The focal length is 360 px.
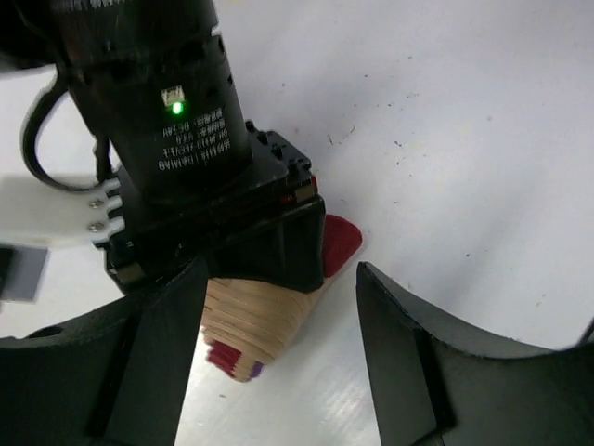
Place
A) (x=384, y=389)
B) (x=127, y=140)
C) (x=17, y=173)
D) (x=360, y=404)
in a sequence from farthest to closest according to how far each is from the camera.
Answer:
1. (x=17, y=173)
2. (x=360, y=404)
3. (x=127, y=140)
4. (x=384, y=389)

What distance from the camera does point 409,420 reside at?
80 millimetres

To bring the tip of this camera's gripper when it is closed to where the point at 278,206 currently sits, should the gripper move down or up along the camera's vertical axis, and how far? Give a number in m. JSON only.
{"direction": "up", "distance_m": 0.026}

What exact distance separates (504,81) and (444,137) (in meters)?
0.07

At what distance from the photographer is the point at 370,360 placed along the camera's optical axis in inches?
4.73

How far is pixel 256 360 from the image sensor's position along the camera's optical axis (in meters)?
0.21

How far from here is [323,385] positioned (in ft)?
0.80

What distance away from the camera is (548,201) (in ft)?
0.87

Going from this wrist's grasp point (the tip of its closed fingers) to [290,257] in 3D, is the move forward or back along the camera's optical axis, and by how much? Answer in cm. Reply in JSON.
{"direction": "forward", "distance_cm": 5.1}

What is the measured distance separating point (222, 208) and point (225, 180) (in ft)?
0.04

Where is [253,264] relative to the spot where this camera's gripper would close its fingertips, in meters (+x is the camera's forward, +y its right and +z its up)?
(0.042, -0.016, -0.003)

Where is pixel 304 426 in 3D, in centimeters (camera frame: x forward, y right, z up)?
(23.9, 0.6, -13.3)

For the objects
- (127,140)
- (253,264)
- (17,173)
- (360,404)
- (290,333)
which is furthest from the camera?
(17,173)

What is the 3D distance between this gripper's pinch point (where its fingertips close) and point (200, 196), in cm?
4.5

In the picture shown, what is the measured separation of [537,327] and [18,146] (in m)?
0.41

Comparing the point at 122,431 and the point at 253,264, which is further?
the point at 253,264

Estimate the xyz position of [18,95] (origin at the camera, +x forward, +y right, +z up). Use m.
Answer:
(0.300, -0.232, 0.109)

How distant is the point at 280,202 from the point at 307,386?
0.469 ft

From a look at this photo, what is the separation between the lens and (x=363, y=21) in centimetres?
30.3

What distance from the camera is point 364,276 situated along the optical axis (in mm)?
136

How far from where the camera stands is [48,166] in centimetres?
28.5

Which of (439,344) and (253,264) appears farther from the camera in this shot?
(253,264)

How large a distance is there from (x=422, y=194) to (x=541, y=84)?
0.444 feet

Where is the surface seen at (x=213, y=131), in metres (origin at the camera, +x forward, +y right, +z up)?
(0.143, -0.033, 0.037)

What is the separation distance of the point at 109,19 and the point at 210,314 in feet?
0.51

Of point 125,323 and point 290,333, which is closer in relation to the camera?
point 125,323

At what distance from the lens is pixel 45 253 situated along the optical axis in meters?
0.17
